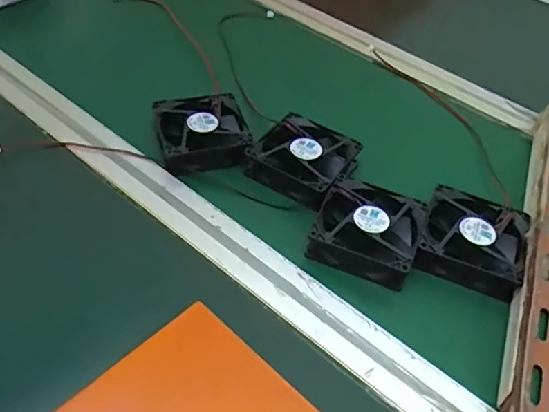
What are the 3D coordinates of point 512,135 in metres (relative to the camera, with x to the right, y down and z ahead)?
(0.247, -0.074, 0.548)

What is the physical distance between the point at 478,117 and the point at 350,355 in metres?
0.331

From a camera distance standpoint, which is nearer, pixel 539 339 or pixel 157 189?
pixel 539 339

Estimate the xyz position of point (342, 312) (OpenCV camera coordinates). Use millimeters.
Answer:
(49, 76, 380)

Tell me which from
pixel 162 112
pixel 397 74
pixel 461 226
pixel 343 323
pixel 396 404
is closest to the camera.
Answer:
pixel 396 404

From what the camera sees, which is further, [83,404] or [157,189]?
[157,189]

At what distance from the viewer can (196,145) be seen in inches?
18.62

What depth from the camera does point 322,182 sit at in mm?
441

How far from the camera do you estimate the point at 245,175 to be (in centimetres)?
46.4

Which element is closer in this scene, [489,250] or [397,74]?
[489,250]

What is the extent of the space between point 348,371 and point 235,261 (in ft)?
0.389

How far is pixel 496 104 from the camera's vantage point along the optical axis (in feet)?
1.901

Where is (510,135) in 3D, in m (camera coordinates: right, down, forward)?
(0.245, -0.073, 0.548)

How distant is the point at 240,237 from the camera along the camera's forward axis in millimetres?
418

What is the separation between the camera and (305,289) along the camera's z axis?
38.9 centimetres

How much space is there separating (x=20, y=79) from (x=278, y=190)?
0.352 m

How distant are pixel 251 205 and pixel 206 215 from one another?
0.166 ft

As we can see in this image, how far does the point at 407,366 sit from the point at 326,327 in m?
0.061

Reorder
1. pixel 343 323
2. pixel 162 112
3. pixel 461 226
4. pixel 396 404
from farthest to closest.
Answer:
1. pixel 162 112
2. pixel 461 226
3. pixel 343 323
4. pixel 396 404

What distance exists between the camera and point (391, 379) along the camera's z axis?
349 millimetres

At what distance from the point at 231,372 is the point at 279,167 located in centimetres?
19.7

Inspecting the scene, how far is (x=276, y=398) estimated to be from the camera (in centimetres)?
32.0

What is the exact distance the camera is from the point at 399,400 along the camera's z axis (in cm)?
33.8
